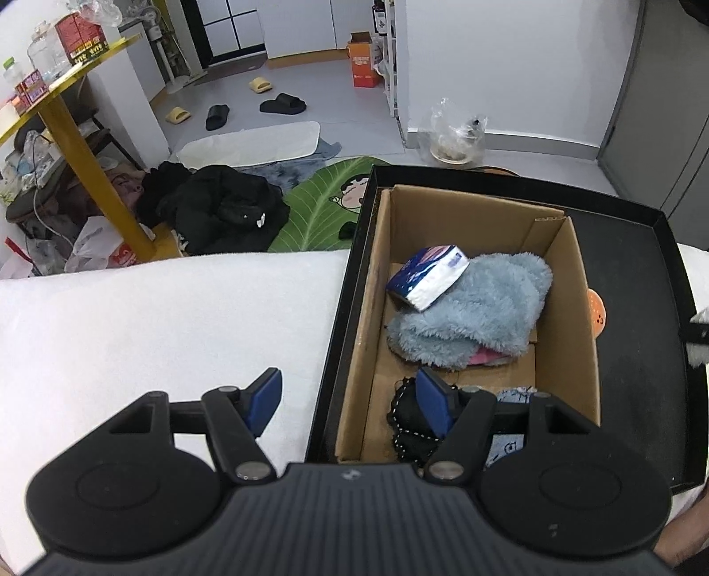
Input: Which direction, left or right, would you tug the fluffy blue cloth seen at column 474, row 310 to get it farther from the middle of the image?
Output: right
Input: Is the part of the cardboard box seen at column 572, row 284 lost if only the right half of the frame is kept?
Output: no
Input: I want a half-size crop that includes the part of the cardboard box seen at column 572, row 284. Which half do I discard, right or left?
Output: left
